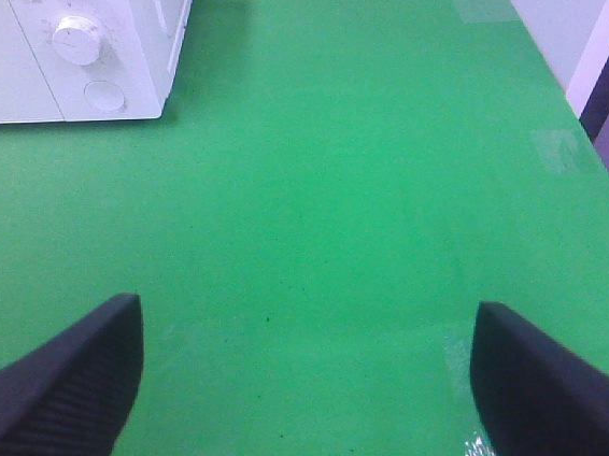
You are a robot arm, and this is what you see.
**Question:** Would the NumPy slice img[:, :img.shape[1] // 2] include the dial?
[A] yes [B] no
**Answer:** A

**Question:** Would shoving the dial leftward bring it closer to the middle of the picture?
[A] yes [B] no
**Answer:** B

